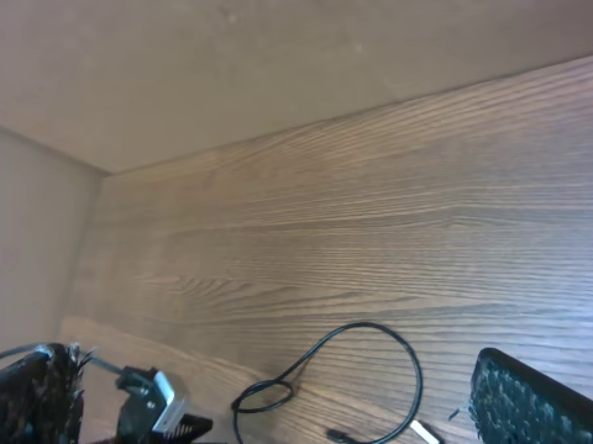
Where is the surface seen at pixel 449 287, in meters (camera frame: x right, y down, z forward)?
(0.161, 0.070, 0.431)

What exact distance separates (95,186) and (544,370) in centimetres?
108.9

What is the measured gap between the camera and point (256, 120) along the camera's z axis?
65.0 centimetres

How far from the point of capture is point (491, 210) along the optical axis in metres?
0.43

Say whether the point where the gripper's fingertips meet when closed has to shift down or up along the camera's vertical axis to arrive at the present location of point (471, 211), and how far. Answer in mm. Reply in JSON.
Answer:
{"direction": "up", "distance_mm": 46}

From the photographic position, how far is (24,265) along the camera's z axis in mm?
944

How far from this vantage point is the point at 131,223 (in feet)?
2.96

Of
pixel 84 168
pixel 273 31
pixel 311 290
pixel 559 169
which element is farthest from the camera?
pixel 84 168

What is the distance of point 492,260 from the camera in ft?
1.35

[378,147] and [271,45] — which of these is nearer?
[271,45]

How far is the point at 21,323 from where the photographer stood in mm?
936

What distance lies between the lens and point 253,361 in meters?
0.56

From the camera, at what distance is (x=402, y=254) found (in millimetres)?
474

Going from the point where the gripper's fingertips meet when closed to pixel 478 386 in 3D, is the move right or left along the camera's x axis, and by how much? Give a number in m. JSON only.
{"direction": "right", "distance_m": 0.047}

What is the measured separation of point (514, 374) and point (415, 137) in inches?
18.19

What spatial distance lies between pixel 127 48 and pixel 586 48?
1.729 ft

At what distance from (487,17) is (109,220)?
897 mm

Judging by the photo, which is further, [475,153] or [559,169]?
[475,153]

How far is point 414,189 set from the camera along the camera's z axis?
1.606 ft

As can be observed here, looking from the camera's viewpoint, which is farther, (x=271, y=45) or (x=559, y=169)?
(x=271, y=45)

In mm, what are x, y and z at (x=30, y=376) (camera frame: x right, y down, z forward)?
(-51, 30, 74)

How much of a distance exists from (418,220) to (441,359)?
0.15 m

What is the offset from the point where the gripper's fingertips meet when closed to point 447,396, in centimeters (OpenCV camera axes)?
(15.3, 13.8, 30.5)

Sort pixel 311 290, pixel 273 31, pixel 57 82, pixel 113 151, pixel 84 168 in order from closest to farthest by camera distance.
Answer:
pixel 273 31 < pixel 311 290 < pixel 57 82 < pixel 113 151 < pixel 84 168

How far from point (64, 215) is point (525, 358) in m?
1.05

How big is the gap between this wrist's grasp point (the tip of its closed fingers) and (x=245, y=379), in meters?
0.51

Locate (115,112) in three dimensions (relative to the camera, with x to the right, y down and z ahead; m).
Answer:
(-0.326, -0.197, 0.703)
